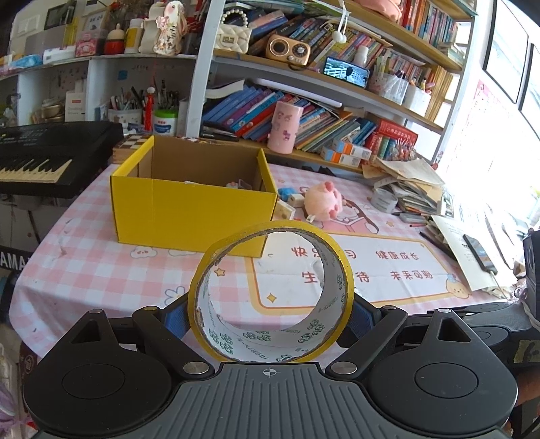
Comparing the surface at (400, 105) and the surface at (151, 318), the more distant object is the surface at (400, 105).
The surface at (132, 210) appears at a camera distance of 319 millimetres.
Between the surface at (382, 132) and the surface at (466, 120), the distance is 781 millimetres.
distance from the surface at (151, 318) to the surface at (400, 105) is roughly 936 millimetres
Checking the surface at (382, 132) against the surface at (466, 120), the farther from the camera turns out to be the surface at (466, 120).
The range from the camera to the surface at (427, 75) is 710 millimetres.
From where the picture was taken, the surface at (84, 260) is about 297 millimetres away.
